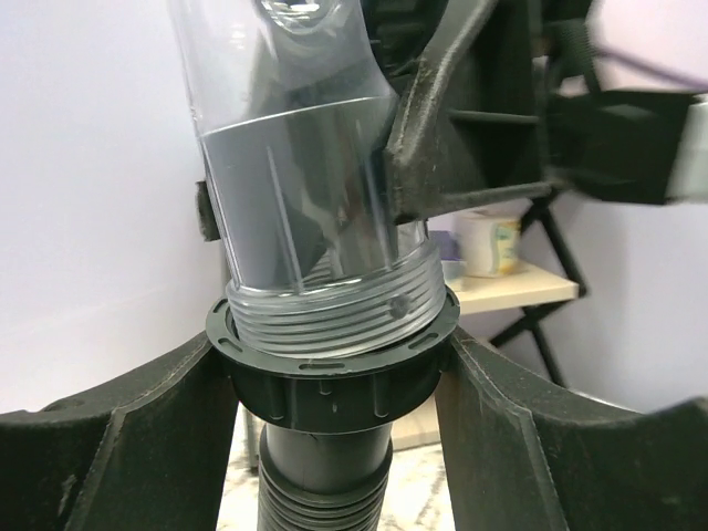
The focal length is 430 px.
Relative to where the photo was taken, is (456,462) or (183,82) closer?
(456,462)

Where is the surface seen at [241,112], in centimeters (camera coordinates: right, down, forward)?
(-2.4, -3.2, 8.8)

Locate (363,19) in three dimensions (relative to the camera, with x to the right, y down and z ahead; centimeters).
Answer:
(0.1, -5.3, 9.1)

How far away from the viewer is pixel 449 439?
0.114 meters

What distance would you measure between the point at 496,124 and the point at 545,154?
0.87 inches

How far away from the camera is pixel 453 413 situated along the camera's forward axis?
110mm

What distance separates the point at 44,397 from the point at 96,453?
2.242ft

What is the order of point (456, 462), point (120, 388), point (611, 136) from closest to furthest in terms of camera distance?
point (120, 388)
point (456, 462)
point (611, 136)

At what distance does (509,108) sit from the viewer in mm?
136

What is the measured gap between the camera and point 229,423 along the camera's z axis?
0.406ft

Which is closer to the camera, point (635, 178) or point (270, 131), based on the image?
point (270, 131)

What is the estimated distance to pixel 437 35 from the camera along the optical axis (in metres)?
0.108

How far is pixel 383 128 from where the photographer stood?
9.4cm

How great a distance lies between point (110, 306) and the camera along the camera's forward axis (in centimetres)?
63.2

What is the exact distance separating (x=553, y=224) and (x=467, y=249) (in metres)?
0.148

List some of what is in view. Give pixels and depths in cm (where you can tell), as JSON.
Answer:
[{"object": "collar nut", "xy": [332, 382], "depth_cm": 9.7}, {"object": "clear fitting", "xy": [299, 188]}, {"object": "hose", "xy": [326, 499], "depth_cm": 12.7}]

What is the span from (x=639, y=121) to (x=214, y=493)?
0.745 ft

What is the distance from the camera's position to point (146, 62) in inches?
23.61
